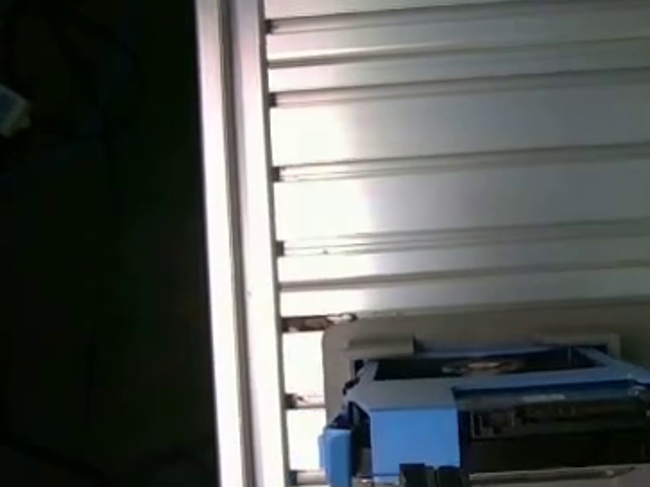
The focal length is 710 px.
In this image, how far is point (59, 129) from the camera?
1262 mm

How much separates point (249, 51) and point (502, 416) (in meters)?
0.247

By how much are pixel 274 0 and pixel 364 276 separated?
0.508ft

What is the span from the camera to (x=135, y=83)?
1.254m

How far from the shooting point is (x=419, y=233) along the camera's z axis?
0.367 meters

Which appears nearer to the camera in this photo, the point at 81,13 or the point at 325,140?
the point at 325,140

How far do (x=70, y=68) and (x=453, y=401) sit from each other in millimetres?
1203

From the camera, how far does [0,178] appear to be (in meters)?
1.268

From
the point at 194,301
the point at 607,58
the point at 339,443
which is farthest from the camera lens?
the point at 194,301

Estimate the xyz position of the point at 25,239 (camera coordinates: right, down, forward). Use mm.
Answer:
(-512, -8, 1262)

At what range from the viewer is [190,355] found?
122.9 centimetres

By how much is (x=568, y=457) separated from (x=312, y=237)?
19.6 centimetres

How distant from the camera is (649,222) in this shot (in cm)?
35.2

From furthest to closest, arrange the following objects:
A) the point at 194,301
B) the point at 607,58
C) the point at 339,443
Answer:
the point at 194,301 → the point at 607,58 → the point at 339,443

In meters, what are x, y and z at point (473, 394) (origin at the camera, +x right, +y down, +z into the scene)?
(0.048, 0.049, 0.227)

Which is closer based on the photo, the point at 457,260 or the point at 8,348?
the point at 457,260

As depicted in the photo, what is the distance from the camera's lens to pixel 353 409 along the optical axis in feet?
0.744

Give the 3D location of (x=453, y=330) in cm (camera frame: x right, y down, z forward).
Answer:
(6.6, 4.4, 35.9)

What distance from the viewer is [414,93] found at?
369 millimetres

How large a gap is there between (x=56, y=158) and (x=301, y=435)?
3.374 feet

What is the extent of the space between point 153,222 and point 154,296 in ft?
0.412

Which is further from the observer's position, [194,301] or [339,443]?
[194,301]

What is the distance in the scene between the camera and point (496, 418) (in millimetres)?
209
